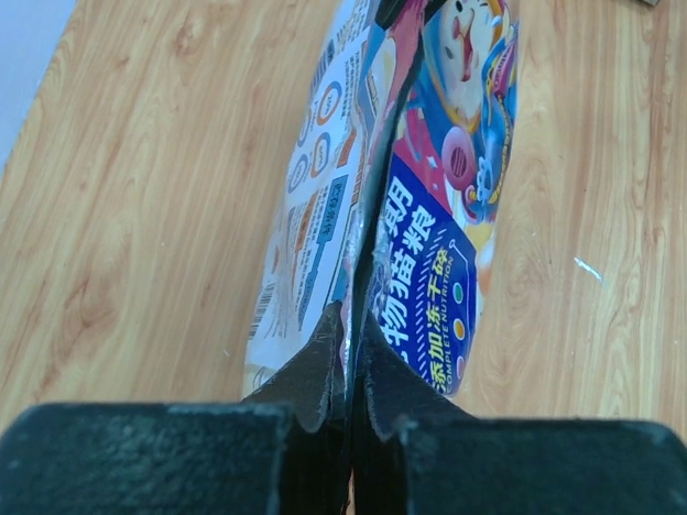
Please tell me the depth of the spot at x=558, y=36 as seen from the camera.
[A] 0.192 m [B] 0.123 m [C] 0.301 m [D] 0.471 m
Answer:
D
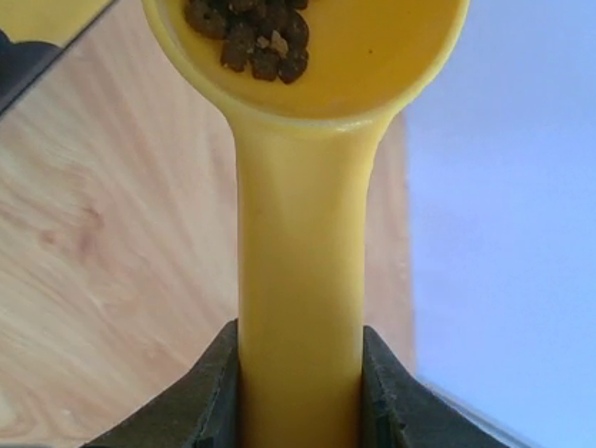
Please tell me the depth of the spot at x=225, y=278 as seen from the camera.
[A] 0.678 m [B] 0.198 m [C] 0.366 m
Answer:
C
